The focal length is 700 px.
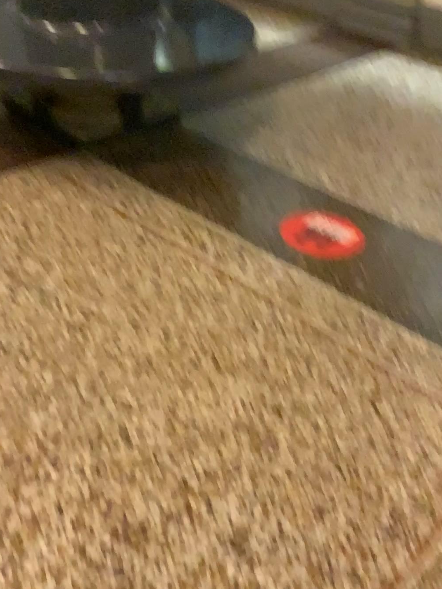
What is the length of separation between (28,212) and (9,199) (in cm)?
12

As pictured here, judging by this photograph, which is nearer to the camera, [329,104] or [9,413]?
[9,413]

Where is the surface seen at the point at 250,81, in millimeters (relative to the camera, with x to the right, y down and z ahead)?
(154, -1146, 3762)

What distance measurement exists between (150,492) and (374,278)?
111 centimetres

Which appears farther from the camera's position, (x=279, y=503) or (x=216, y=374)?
(x=216, y=374)

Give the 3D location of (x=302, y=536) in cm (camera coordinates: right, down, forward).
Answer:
(17, 50, 147)

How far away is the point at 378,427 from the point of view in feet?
5.71

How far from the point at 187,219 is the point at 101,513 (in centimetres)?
127

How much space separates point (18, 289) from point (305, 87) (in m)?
2.27

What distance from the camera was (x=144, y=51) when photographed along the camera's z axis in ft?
8.49

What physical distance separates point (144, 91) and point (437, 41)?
8.43 ft

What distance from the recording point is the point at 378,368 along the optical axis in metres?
1.92

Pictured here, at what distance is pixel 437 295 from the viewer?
2.23 meters

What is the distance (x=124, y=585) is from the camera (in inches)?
53.0

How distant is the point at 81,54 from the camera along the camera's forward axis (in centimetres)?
251

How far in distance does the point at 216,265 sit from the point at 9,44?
1127mm

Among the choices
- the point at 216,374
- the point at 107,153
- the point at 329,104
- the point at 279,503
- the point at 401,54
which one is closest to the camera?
the point at 279,503

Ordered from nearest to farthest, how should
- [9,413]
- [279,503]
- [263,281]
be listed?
[279,503], [9,413], [263,281]

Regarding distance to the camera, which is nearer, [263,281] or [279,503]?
[279,503]

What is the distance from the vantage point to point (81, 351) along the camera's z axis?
1889mm

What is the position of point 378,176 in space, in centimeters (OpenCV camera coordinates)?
(65, -49, 291)

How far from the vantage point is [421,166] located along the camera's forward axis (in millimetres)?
3026

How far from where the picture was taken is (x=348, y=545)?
1.46 m
